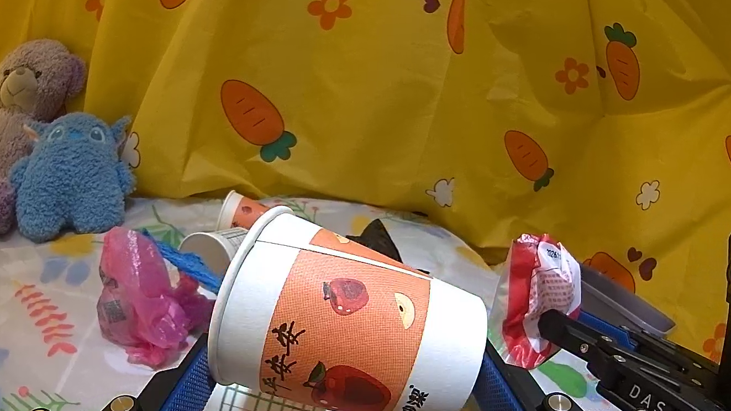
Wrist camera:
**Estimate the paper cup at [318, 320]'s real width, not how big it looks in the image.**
0.053 metres

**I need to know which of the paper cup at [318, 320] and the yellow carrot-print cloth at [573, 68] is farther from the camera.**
the yellow carrot-print cloth

